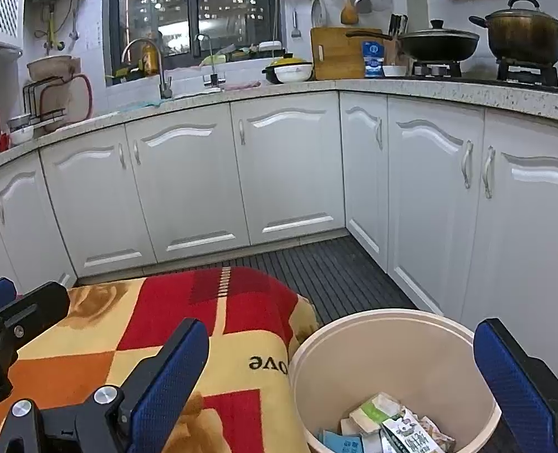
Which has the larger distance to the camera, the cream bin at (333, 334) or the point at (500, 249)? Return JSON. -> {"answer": "point at (500, 249)"}
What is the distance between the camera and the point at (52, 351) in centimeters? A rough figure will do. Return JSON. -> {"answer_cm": 36}
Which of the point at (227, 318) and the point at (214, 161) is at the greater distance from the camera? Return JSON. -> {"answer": "point at (214, 161)"}
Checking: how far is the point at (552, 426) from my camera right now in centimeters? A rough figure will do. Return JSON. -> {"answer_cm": 5}
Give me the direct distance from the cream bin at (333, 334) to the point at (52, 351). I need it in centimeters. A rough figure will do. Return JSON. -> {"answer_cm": 40}
